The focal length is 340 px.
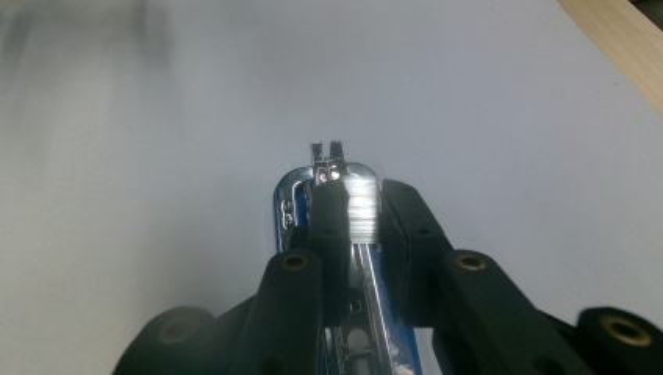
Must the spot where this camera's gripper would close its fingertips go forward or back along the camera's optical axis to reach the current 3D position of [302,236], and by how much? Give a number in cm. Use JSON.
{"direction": "back", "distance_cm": 2.5}

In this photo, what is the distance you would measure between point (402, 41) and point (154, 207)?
0.207 m

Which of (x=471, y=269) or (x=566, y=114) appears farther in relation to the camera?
(x=566, y=114)

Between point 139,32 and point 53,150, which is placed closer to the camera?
point 53,150

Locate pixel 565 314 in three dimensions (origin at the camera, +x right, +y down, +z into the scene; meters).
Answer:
(0.109, 0.059, 0.156)

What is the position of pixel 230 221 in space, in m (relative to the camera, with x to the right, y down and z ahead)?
(-0.053, 0.018, 0.179)

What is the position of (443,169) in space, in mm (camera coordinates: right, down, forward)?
(65, -10, 197)

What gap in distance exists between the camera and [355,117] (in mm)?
217

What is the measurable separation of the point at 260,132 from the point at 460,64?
5.96 inches

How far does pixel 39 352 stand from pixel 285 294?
154 millimetres

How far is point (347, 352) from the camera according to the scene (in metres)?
0.095

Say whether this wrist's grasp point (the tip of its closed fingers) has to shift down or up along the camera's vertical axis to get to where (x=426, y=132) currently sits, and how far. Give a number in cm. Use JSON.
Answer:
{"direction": "up", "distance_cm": 4.1}

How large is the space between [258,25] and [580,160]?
242mm

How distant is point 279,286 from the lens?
2.52 inches

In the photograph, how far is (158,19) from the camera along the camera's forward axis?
0.882ft

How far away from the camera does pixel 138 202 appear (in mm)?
184

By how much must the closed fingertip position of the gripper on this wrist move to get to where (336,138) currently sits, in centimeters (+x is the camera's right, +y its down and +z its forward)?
(-0.5, -3.6, 9.6)

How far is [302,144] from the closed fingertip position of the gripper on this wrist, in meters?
0.102

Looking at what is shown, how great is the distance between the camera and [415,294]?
0.077 metres

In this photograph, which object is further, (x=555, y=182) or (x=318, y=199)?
(x=555, y=182)

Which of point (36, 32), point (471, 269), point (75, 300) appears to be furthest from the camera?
point (36, 32)

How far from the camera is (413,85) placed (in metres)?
0.233

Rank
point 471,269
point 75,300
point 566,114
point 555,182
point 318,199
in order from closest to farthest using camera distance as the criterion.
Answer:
point 471,269 → point 318,199 → point 75,300 → point 555,182 → point 566,114

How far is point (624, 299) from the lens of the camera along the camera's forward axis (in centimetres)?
16.0

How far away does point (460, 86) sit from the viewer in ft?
0.763

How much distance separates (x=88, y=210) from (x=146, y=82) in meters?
0.098

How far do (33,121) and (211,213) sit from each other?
139mm
